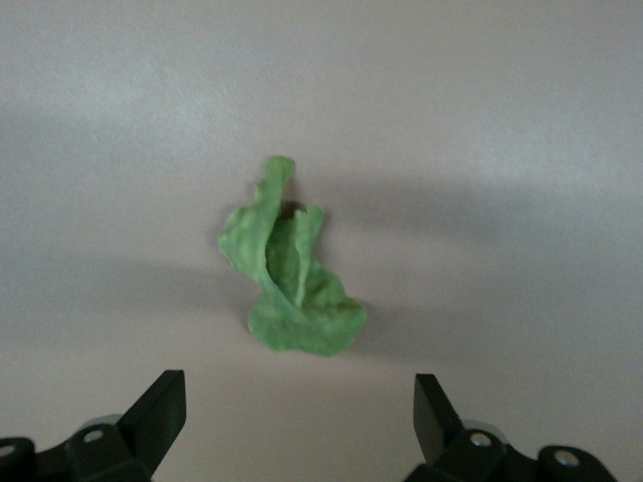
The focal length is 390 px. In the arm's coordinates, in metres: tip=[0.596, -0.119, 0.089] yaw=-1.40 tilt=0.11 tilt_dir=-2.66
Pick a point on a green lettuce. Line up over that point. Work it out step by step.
Green lettuce: pixel (302, 311)
Where the gripper would land: (303, 331)
Offset right in the image ≈ 0.000 m
Offset up in the image ≈ 0.013 m
Image right, in the arm's axes = (cos(yaw), sin(yaw)) = (cos(-1.40), sin(-1.40)) = (0.170, -0.985)
Image up, in the arm's axes = (-sin(yaw), cos(yaw)) = (0.985, 0.170)
Move = offset right × image right + offset up × image up = 0.000 × (0.170, -0.985) + 0.013 × (0.985, 0.170) = (0.013, 0.002) m
Target = tip + move = (0.596, -0.119) + (0.013, 0.002) = (0.609, -0.117) m
Distance to move = √(0.013² + 0.002²) = 0.013 m
Lined up before the move (within 0.02 m)? 0.013 < 0.02, so yes
